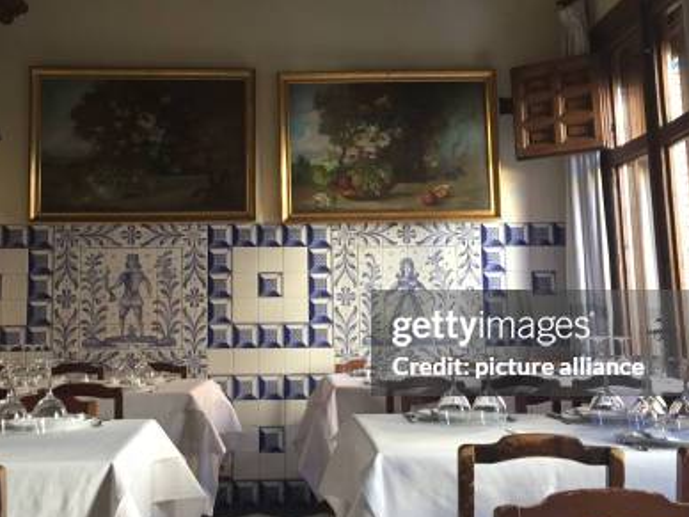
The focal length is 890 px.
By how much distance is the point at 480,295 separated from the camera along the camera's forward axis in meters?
6.97

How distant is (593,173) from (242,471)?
3.44m

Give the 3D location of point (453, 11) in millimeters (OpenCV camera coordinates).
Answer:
(875, -1983, 7127)

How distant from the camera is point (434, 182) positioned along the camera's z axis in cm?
694

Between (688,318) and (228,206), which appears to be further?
(228,206)

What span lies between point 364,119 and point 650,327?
8.35 feet

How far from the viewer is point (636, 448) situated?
115 inches

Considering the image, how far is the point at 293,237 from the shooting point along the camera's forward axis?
6.84m

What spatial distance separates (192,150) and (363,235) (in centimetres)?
147

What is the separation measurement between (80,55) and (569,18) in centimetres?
376

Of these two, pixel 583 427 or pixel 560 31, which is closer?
pixel 583 427

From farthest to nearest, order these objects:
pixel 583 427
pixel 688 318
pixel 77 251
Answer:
pixel 77 251 > pixel 688 318 > pixel 583 427

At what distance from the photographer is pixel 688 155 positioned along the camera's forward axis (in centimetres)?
553

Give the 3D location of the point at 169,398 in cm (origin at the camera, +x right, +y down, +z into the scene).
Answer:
(-100, 80, 504)

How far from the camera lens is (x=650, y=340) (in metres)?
5.89

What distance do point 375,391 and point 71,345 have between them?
8.21ft

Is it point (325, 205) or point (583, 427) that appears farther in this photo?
point (325, 205)

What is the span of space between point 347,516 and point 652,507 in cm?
121

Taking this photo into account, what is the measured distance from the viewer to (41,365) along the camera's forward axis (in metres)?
3.56

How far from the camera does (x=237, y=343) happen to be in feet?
22.2

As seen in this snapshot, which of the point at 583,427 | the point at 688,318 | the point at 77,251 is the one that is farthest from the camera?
the point at 77,251

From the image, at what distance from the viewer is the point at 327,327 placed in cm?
685

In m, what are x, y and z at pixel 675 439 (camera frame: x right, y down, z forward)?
(1.05, 0.58, 2.98)
